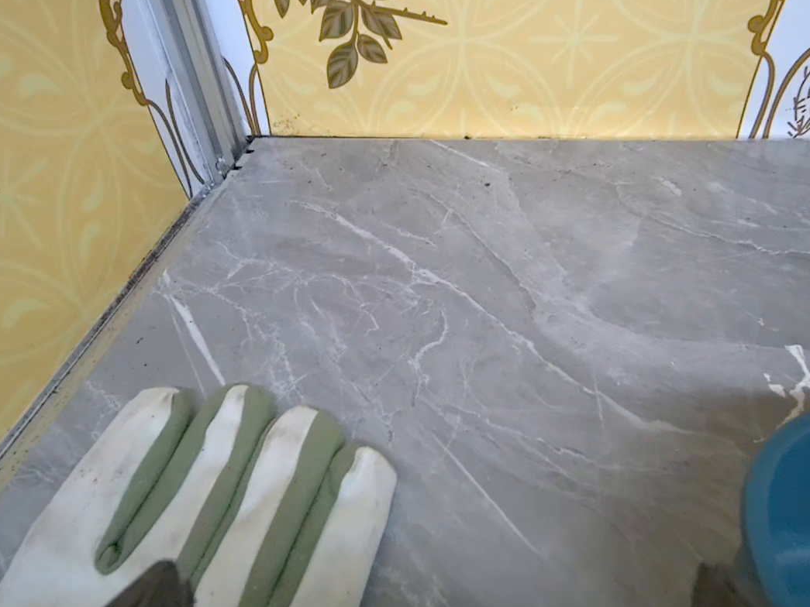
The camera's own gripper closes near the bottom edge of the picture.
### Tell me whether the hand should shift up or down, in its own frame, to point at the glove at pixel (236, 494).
down

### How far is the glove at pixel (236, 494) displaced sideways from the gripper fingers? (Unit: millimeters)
left by 80 mm

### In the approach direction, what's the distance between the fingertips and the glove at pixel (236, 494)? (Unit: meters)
0.095 m

